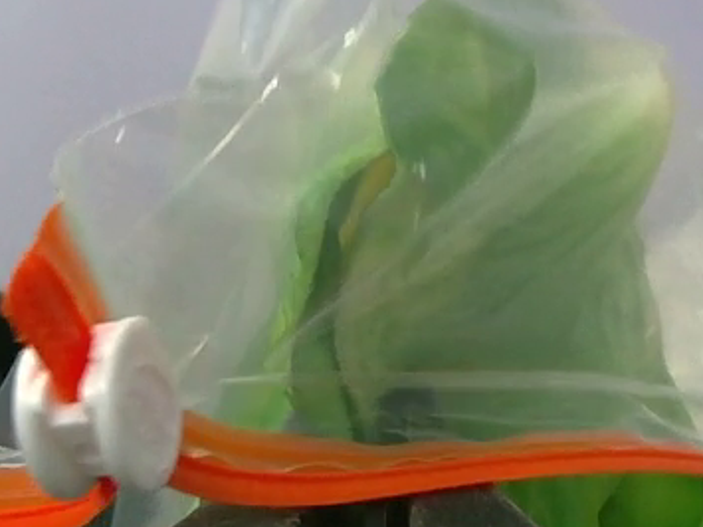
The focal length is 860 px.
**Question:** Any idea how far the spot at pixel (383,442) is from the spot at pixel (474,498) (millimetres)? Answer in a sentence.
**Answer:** The Euclidean distance from the spot at pixel (383,442) to the spot at pixel (474,498) measures 27 millimetres.

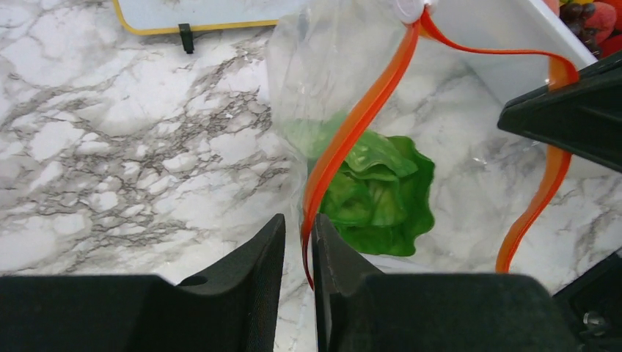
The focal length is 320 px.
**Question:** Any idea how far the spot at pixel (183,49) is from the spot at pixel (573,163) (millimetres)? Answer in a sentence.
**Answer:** The Euclidean distance from the spot at pixel (183,49) to the spot at pixel (573,163) measures 528 millimetres.

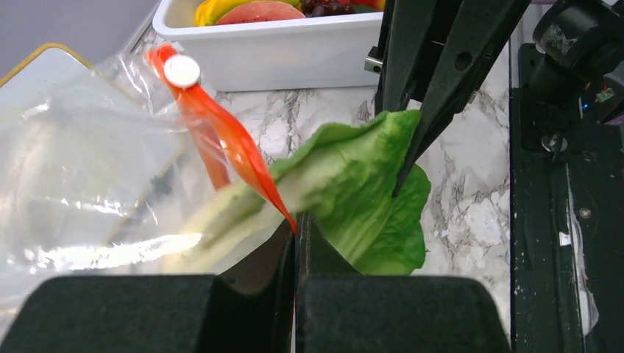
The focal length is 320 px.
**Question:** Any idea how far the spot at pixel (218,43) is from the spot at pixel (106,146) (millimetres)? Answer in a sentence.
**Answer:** The Euclidean distance from the spot at pixel (218,43) to the spot at pixel (106,146) measures 208 millimetres.

